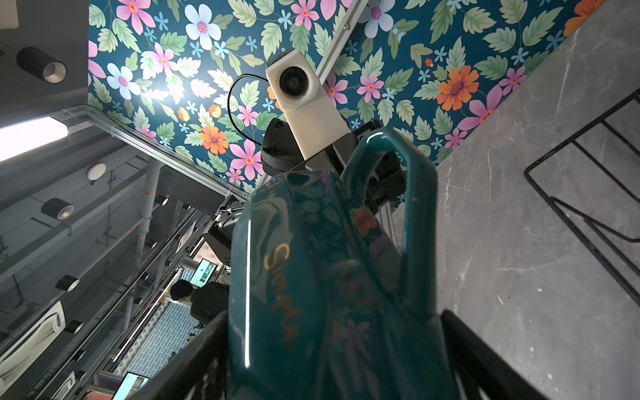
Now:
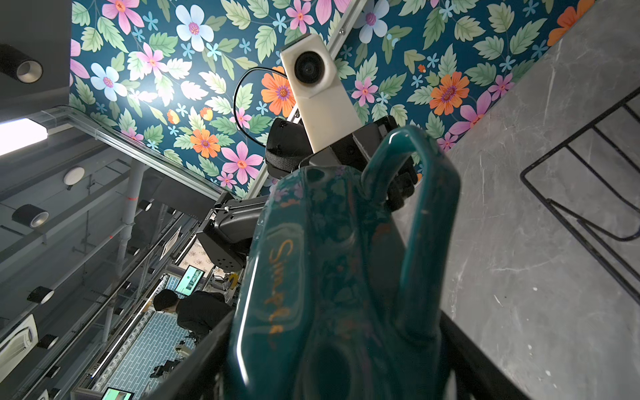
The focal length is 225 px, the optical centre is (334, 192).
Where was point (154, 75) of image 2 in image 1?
[165, 74]
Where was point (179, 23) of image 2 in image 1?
[188, 22]
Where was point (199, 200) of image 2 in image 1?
[209, 196]
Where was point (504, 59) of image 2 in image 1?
[517, 51]
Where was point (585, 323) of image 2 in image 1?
[590, 327]
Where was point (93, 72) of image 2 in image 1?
[109, 71]
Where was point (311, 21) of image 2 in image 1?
[316, 17]
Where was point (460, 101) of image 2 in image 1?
[469, 96]
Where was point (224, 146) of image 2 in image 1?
[232, 143]
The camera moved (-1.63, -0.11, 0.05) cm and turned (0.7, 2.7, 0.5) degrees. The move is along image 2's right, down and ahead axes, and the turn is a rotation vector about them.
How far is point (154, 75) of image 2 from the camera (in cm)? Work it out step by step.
In image 1: (165, 74)
Lens distortion: small
With the camera's turn undone = (165, 74) rotated by (-0.7, -2.7, -0.5) degrees = (148, 75)
Shift in x = 148 - 154 = -6 px, too small to triangulate
Estimated depth: about 60.2 cm
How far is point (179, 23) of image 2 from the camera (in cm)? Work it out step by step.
In image 1: (188, 22)
Lens distortion: small, but non-square pixels can throw off triangulation
Estimated depth: about 54.1 cm
